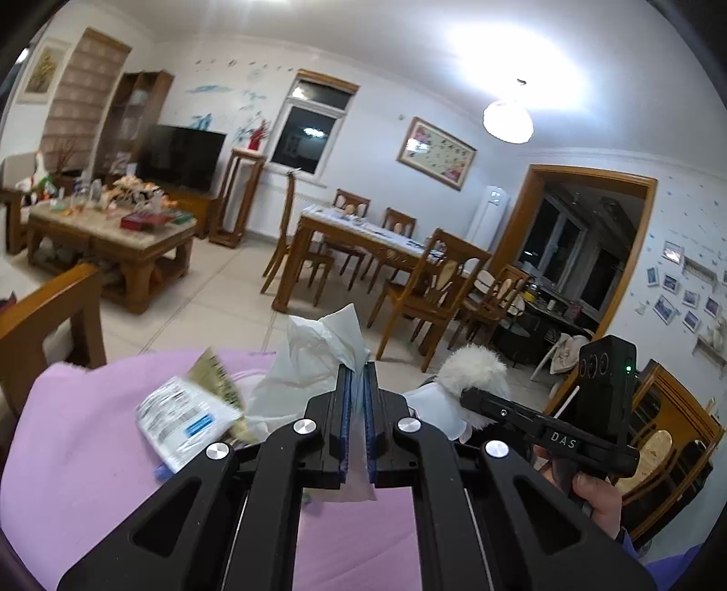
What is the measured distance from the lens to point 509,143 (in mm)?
3355

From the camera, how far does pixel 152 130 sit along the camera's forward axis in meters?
2.39

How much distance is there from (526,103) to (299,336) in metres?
3.65

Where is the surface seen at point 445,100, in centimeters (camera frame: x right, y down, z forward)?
(125.0, -286.5, 306.3)

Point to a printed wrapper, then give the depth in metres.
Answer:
(182, 418), 0.219 metres

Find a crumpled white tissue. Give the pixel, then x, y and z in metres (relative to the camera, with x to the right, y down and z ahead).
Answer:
[314,359], at (-0.020, 0.026, 0.130)

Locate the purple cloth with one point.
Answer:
(82, 455)

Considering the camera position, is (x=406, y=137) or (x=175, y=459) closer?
(x=175, y=459)

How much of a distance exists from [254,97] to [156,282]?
2.81 m

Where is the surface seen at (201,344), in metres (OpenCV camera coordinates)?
(-0.919, 0.238, 1.476)

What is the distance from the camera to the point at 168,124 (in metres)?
2.65

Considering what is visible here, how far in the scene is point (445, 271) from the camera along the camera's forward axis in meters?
1.91

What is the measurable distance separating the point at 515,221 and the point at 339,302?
2.85 m

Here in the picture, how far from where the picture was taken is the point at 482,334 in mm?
3464

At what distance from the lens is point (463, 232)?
12.795 ft

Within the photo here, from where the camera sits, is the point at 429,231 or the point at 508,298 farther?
the point at 429,231

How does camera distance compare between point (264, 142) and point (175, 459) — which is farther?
point (264, 142)

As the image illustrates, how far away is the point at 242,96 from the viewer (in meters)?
2.74

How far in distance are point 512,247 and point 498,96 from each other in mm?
2195

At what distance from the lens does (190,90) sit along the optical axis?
2.52 m
